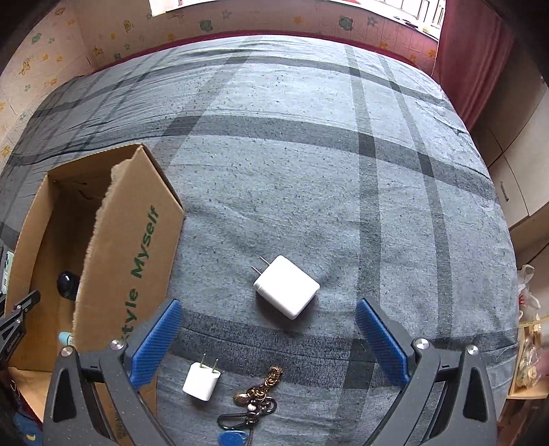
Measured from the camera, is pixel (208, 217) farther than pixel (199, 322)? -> Yep.
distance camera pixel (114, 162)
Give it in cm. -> 15.5 cm.
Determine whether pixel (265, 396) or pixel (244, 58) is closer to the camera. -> Pixel (265, 396).
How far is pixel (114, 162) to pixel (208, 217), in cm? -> 12.3 cm.
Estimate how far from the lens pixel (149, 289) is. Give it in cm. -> 16.8 cm.
